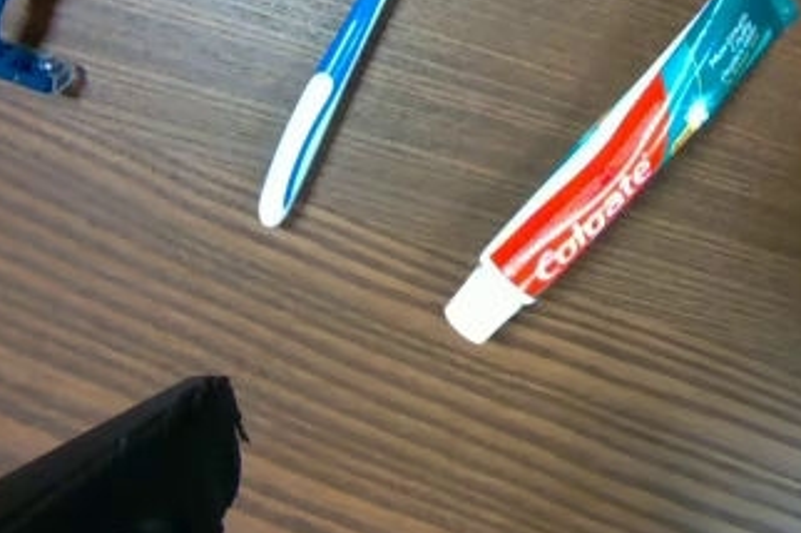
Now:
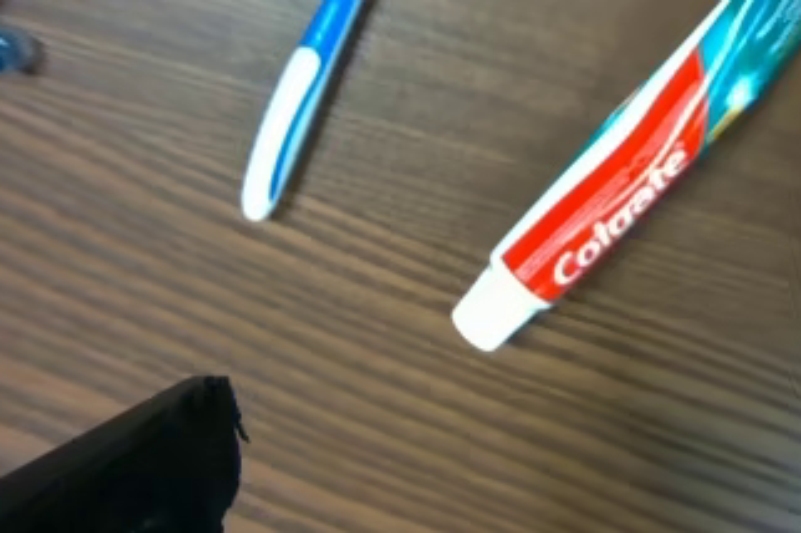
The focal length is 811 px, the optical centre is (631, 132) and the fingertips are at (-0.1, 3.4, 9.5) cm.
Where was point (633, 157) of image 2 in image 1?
[605, 168]
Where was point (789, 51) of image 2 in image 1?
[737, 78]
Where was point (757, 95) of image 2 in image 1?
[711, 115]
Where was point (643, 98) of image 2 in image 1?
[613, 117]
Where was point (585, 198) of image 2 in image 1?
[564, 204]
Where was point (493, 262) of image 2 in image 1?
[482, 262]
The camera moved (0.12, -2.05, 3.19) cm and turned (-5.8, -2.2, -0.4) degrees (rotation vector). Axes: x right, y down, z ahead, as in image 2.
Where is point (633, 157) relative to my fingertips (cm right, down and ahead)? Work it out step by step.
Same point in image 1: (605, 168)
Lens distortion: small
With the camera's turn undone = (605, 168) rotated by (5.8, 2.2, 0.4) degrees = (636, 86)
Disparity in y = 86 - 157 = -71 px
Pixels from centre = 86 - 132 = -46 px
Depth = (focal length × move down - pixels from centre × move ahead) / disparity = (811 × (-2.05) - (-46) × 3.19) / (-71) = (-1662.55 - (-146.74)) / (-71) = -1515.81 / (-71) = 21.3 cm
Right of the camera = (x - centre x) × depth / focal length = (633 - 631) × 21.3 / 811 = 0.1 cm
Down from the camera = (y - centre y) × depth / focal length = (157 - 132) × 21.3 / 811 = 0.7 cm
Offset = (right, down, depth) - fingertips = (0.1, 0.7, 21.3) - (-0.1, 3.4, 9.5) = (0.2, -2.7, 11.8) cm
Between the fingers? no
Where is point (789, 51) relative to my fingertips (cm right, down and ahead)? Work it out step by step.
Same point in image 1: (737, 78)
Lens distortion: small
With the camera's turn undone = (737, 78) rotated by (5.8, 2.2, 0.4) degrees = (771, -5)
Disparity in y = -5 - 51 = -56 px
Pixels from centre = -5 - 132 = -137 px
Depth = (focal length × move down - pixels from centre × move ahead) / disparity = (811 × (-2.05) - (-137) × 3.19) / (-56) = (-1662.55 - (-437.03)) / (-56) = -1225.52 / (-56) = 21.9 cm
Right of the camera = (x - centre x) × depth / focal length = (789 - 631) × 21.9 / 811 = 4.3 cm
Down from the camera = (y - centre y) × depth / focal length = (51 - 132) × 21.9 / 811 = -2.2 cm
Offset = (right, down, depth) - fingertips = (4.3, -2.2, 21.9) - (-0.1, 3.4, 9.5) = (4.4, -5.6, 12.4) cm
Between the fingers? no
